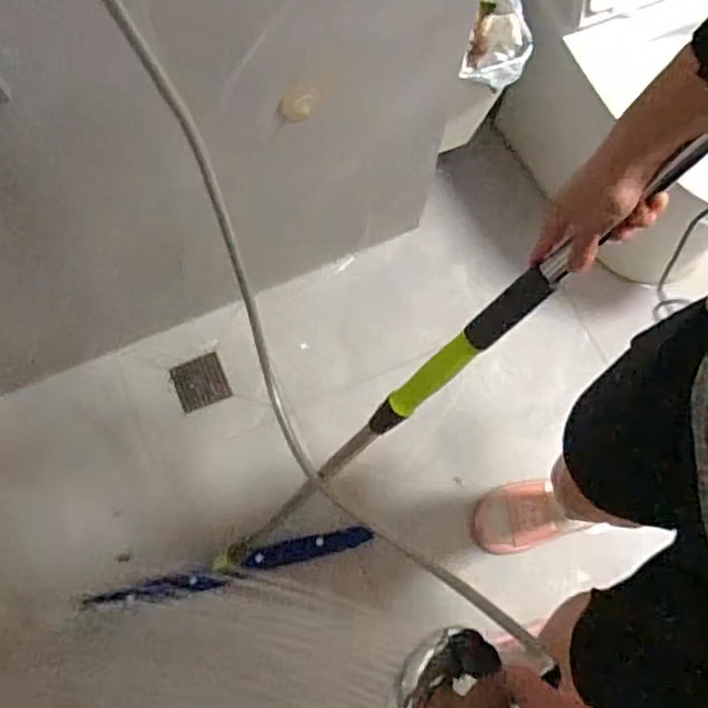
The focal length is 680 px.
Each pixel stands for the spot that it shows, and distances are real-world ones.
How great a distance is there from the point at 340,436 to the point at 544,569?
1.539 feet

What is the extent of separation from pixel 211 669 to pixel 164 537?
249 millimetres

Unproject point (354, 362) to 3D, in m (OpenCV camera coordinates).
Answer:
(0.001, 0.018, 1.402)

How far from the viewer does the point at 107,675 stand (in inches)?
44.95

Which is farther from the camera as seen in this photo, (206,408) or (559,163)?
(559,163)

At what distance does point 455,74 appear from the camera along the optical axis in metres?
1.111

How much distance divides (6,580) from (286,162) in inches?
33.42

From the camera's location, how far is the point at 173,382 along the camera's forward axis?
4.528ft

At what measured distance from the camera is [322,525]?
125.9cm

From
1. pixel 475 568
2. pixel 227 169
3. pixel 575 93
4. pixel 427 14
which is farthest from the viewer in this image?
pixel 575 93

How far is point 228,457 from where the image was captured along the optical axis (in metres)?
1.373

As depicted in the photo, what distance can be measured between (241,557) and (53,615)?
0.325 m

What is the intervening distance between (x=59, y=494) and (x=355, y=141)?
0.825 meters

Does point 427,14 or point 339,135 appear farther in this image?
point 339,135

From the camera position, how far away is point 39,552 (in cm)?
119.0

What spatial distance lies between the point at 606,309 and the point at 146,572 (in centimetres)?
109.1

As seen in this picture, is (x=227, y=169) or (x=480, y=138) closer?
(x=227, y=169)

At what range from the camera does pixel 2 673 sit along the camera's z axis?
3.546ft

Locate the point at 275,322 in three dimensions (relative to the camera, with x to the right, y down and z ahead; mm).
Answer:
(-161, -64, 1395)

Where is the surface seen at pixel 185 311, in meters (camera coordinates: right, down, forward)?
(-0.331, -0.083, 1.337)

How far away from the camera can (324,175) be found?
120.1 cm

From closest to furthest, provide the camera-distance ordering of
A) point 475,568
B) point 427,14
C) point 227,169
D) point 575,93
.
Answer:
point 427,14, point 227,169, point 475,568, point 575,93

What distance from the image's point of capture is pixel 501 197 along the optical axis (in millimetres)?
1540
